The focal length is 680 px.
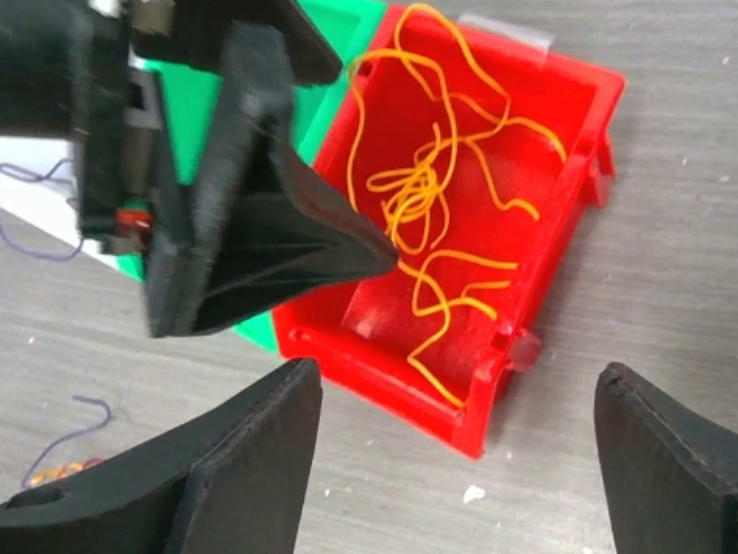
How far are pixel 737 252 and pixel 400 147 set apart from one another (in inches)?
7.11

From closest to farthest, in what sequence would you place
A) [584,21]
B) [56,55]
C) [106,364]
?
[56,55] < [584,21] < [106,364]

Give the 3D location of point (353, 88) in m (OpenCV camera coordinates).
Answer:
(-0.006, -0.088, 0.320)

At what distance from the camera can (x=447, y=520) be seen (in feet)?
1.129

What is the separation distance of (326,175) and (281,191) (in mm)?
152

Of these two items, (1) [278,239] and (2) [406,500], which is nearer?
(1) [278,239]

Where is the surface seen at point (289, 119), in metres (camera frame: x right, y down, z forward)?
(-0.016, -0.032, 0.142)

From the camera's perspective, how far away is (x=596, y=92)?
0.273 metres

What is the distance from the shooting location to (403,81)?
1.109 ft

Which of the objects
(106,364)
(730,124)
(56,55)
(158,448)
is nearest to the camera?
(158,448)

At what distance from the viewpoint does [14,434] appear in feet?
1.549

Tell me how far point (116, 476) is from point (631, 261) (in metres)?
0.295

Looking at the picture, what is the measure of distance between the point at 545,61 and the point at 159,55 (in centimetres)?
15.3

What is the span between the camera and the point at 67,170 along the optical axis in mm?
478

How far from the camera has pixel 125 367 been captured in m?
0.446

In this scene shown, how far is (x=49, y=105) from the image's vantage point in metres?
0.176

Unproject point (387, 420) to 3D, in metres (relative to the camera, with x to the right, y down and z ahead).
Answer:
(0.011, 0.078, 0.368)

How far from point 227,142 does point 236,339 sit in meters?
0.282

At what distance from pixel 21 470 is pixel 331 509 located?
222 mm

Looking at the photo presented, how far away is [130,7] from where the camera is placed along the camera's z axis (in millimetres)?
150

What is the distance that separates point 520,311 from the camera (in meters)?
0.271

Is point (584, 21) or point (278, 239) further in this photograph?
point (584, 21)

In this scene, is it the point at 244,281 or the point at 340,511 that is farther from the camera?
the point at 340,511
